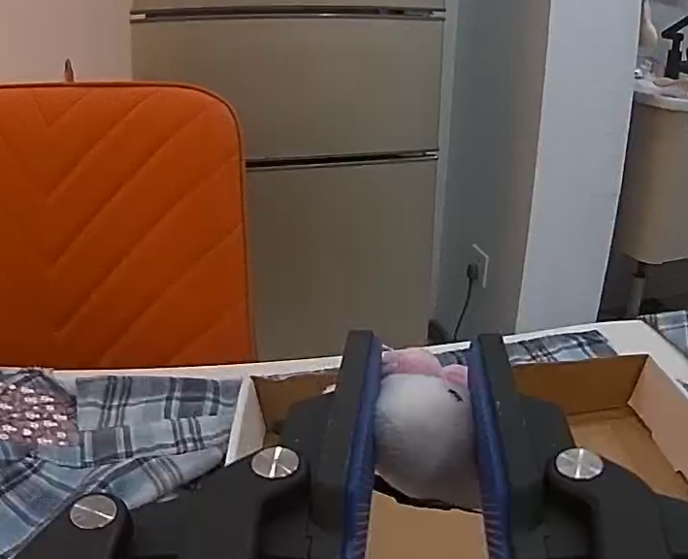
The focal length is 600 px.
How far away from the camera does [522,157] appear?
47.86 inches

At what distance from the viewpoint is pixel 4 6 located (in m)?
1.162

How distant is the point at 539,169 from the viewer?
1169 mm

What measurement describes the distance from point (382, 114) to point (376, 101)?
2.5 centimetres

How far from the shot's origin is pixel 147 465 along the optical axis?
0.297 metres

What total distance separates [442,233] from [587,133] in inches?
23.72

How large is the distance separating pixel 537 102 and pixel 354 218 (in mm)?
460

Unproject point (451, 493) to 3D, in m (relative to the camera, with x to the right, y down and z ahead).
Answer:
(0.018, 0.039, 0.102)

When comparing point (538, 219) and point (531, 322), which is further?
point (531, 322)

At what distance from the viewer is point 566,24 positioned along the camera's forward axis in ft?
3.434

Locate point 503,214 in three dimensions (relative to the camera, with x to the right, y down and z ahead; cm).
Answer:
(36.5, -14.5, 133.2)

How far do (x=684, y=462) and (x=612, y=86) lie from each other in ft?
3.448

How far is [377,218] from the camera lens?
104.8cm

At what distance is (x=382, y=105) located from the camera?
3.162 feet

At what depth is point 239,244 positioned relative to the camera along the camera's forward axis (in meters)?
0.450

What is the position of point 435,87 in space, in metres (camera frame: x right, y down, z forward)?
(0.153, -0.326, 0.972)

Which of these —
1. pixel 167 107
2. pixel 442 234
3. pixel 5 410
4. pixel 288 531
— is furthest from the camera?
pixel 442 234

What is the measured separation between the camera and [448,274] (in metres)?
1.670

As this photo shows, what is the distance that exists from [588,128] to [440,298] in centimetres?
72.6

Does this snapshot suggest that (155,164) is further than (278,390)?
Yes

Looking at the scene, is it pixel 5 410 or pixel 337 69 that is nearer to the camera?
pixel 5 410

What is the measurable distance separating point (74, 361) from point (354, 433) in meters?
0.475

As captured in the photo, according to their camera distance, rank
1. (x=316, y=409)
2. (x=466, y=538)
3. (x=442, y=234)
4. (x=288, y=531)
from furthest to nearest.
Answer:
(x=442, y=234), (x=466, y=538), (x=316, y=409), (x=288, y=531)
